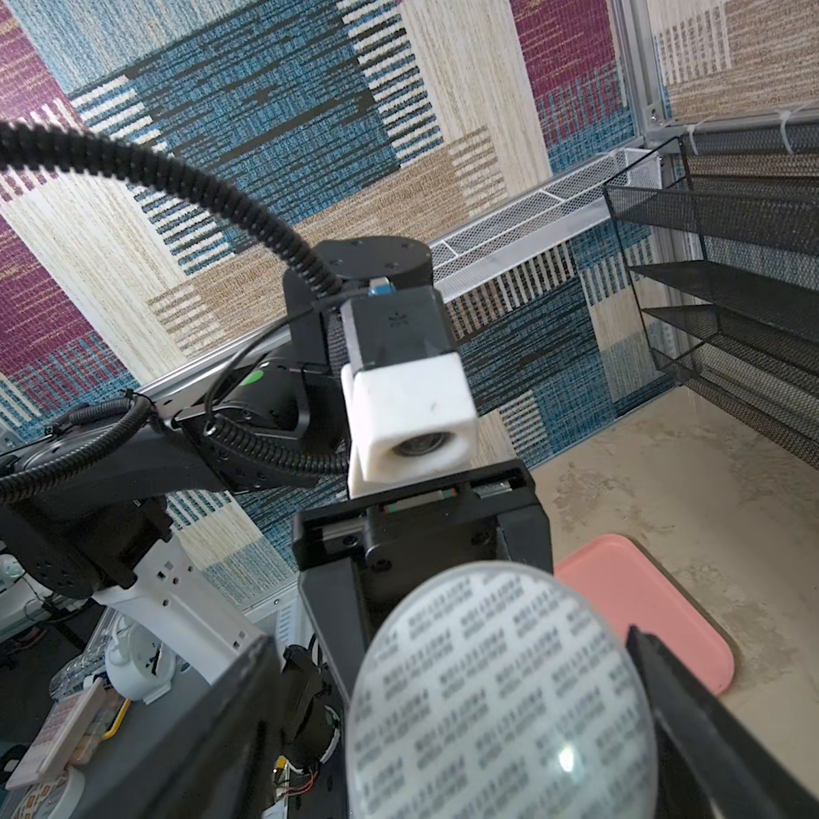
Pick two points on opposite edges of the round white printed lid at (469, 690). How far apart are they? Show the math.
Actual size ≈ 5.3 cm
Edge pixels: (354, 690), (643, 690)
Size in the image = 643 - 354 = 289 px
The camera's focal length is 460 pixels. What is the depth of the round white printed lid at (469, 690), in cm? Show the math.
Depth = focal length * actual size / size in the image = 460 * 5.3 / 289 = 8.4 cm
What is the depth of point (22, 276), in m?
0.58
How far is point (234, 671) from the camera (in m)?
0.08
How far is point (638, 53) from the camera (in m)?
0.64
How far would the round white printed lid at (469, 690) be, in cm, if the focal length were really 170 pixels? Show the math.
Depth = focal length * actual size / size in the image = 170 * 5.3 / 289 = 3.1 cm
